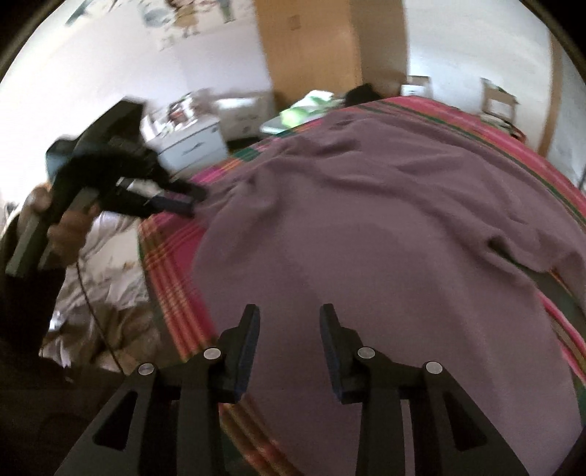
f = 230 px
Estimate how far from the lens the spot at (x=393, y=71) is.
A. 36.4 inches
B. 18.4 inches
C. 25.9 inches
A

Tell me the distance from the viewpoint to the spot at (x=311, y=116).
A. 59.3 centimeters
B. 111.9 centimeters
A

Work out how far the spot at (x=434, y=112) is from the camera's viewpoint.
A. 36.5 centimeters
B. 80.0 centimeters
A

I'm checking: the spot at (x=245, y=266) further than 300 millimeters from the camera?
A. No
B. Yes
A

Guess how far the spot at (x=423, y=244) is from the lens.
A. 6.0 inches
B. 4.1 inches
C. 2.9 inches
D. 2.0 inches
A

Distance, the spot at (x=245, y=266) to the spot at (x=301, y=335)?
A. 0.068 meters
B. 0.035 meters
A

